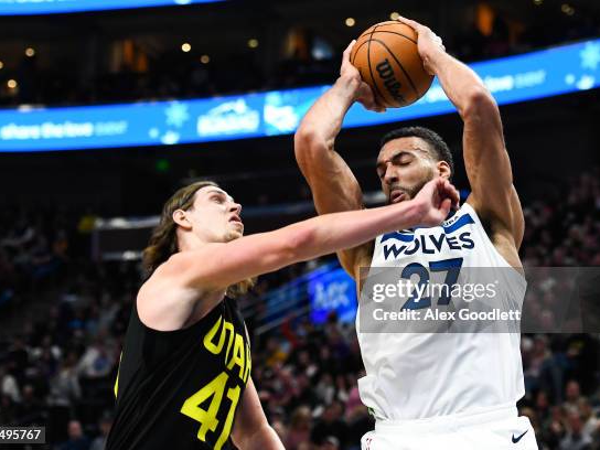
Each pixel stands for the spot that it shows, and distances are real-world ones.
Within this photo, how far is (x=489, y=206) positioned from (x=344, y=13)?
20725 millimetres

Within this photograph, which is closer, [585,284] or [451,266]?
[451,266]

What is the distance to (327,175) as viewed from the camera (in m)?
4.08

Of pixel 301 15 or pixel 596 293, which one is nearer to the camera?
pixel 596 293

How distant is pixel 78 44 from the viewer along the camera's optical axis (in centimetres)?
2659

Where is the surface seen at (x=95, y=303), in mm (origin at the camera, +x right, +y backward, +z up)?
(-3948, -18808, -1522)

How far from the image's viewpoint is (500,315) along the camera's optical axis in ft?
12.8

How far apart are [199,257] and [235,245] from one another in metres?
0.17

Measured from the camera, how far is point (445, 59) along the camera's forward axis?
422cm

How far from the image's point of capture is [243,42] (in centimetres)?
2631

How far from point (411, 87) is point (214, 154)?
20.8 meters

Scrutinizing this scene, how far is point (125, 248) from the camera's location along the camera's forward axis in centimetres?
2168

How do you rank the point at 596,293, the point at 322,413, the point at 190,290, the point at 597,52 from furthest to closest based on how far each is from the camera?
the point at 597,52 > the point at 322,413 > the point at 596,293 > the point at 190,290

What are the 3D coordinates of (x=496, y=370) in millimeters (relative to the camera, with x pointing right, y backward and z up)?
(766, -3792, -564)

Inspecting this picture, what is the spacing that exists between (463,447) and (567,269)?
8.83m

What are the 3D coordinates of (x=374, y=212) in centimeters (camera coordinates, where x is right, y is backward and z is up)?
(25, -323, 4)

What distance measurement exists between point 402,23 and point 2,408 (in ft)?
37.7

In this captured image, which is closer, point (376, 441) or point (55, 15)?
point (376, 441)

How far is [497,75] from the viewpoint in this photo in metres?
19.1

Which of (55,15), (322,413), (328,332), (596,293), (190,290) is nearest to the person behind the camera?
(190,290)

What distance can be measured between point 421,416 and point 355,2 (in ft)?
67.5

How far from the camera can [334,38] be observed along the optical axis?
25.5 meters

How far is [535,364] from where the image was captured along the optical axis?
10.8m
